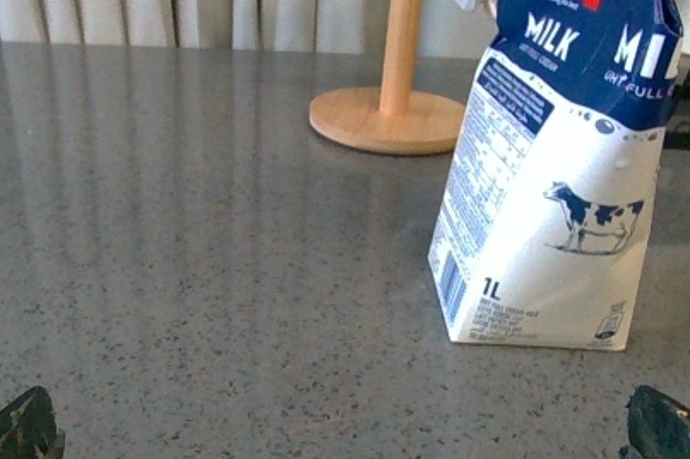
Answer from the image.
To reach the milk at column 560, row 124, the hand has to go right.
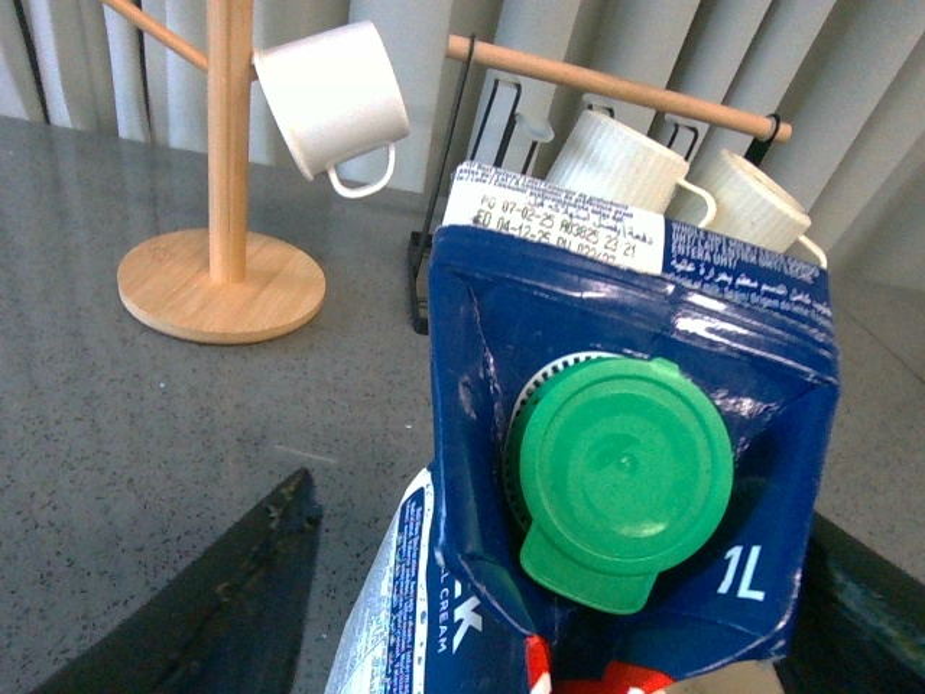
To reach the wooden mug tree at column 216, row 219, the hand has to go left.
